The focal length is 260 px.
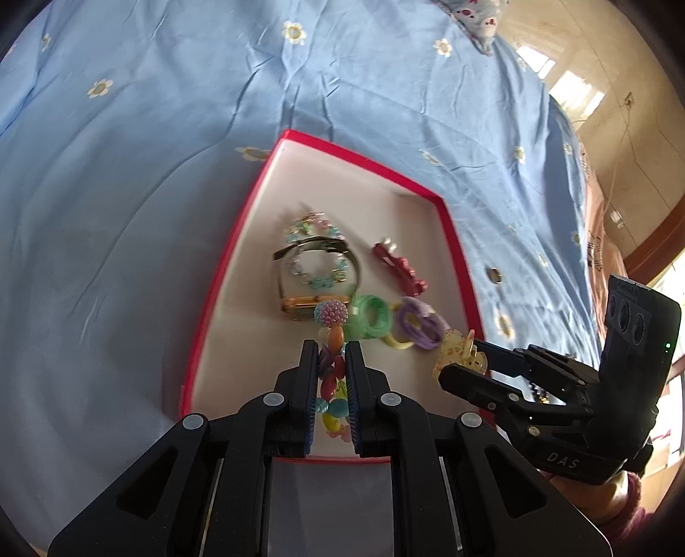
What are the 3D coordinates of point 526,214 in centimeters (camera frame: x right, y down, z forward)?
(50.9, -17.5, 52.9)

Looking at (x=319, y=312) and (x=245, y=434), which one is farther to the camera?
(x=319, y=312)

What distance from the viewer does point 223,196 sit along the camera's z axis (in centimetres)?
19.3

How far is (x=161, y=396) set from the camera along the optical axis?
11.1cm

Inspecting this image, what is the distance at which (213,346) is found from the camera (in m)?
0.139

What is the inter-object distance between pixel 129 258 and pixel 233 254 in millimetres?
74

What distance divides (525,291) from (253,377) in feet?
1.296

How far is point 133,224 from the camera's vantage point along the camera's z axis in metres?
0.145

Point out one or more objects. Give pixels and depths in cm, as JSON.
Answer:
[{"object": "pink bobble bead", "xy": [331, 312], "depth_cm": 12.3}]

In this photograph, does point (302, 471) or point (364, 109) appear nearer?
point (302, 471)

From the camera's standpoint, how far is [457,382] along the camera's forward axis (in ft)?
0.449

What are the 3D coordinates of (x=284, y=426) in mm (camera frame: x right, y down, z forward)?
(-14, 45, 72)

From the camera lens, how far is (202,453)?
0.182ft

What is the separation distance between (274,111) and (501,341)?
425mm

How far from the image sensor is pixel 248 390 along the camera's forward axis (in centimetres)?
13.5

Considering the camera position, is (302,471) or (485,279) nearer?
(302,471)

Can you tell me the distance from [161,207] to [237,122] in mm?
202

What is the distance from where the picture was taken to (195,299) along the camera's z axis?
14.5 centimetres
